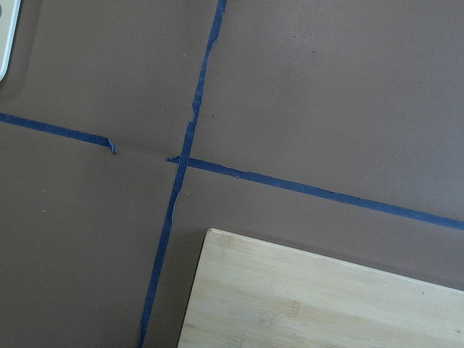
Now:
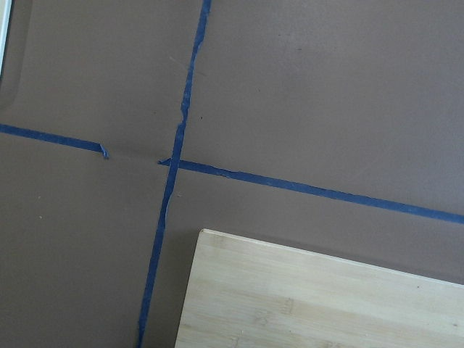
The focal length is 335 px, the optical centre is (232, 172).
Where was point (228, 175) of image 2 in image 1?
[237, 174]
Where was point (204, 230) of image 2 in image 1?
[212, 229]
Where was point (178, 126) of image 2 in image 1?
[189, 123]
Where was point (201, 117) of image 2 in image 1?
[212, 116]
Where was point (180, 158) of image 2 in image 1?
[190, 156]
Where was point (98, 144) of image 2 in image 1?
[107, 139]
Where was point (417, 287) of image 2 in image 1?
[423, 293]
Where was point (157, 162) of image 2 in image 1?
[166, 159]
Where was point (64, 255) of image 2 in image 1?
[67, 251]
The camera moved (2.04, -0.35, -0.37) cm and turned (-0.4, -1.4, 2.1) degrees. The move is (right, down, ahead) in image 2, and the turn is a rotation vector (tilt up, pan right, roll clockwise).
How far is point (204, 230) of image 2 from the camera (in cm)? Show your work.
Same point in image 1: (212, 229)
Lens distortion: small
With the camera's turn undone = (212, 229) rotated by (0.4, 1.4, -2.1) degrees = (222, 227)
Shift in x = 222 − 204 = 18 px
Pixels from centre = 222 − 232 = -10 px
Depth = (focal length × move right − pixels from centre × move ahead) / shift = (335 × 2.04 − (-10) × (-0.37)) / 18 = (683.4 − 3.7) / 18 = 679.7 / 18 = 37.8 cm
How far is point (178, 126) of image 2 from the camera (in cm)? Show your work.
Same point in image 1: (189, 123)
Lens distortion: small
With the camera's turn undone = (189, 123) rotated by (0.4, 1.4, -2.1) degrees = (195, 122)
Shift in x = 195 − 178 = 17 px
Pixels from centre = 195 − 232 = -37 px
Depth = (focal length × move right − pixels from centre × move ahead) / shift = (335 × 2.04 − (-37) × (-0.37)) / 17 = (683.4 − 13.69) / 17 = 669.71 / 17 = 39.4 cm
